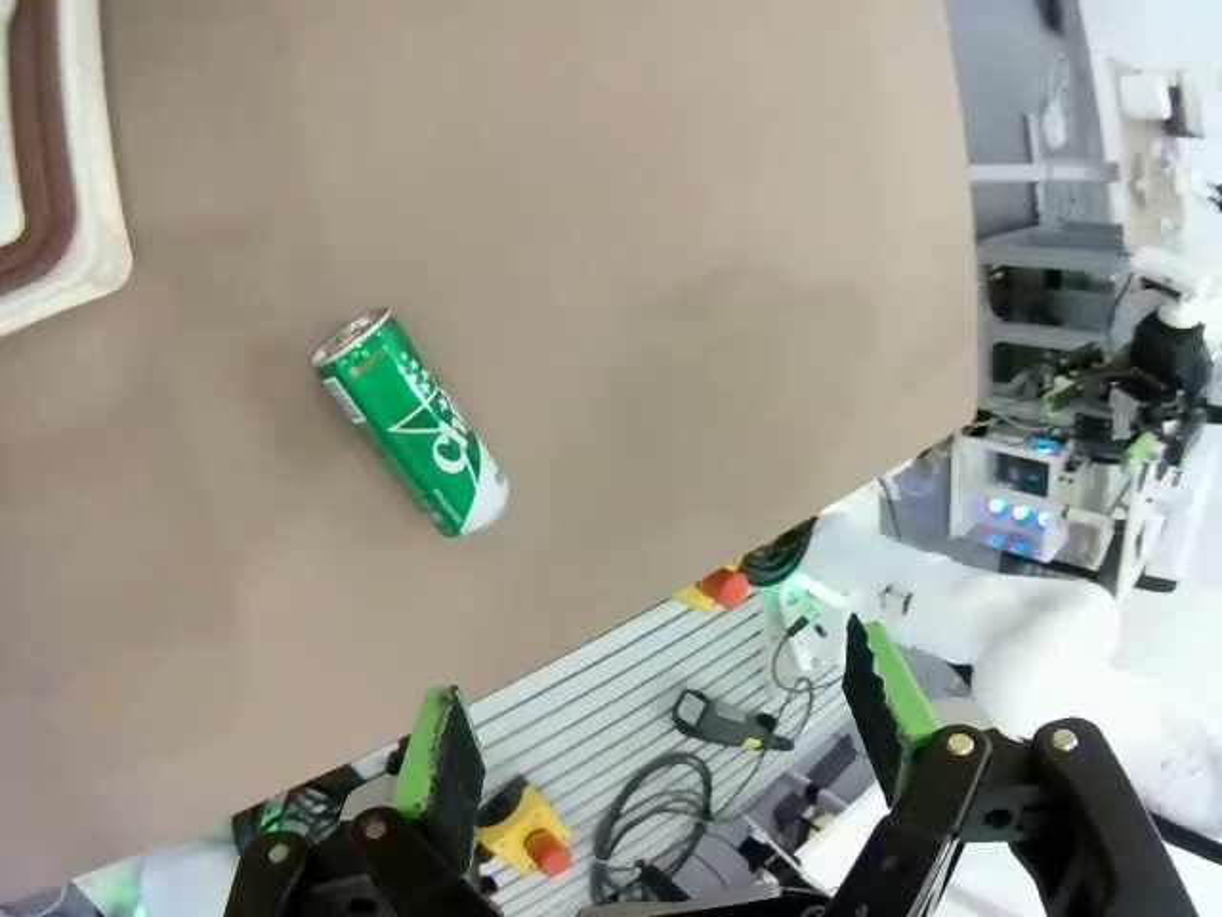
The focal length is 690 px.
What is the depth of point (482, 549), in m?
0.451
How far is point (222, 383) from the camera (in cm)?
32.8
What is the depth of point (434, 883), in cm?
8.1
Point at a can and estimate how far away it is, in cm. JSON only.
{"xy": [411, 423], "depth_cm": 35.1}
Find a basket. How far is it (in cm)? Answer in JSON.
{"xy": [86, 230], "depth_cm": 25.7}
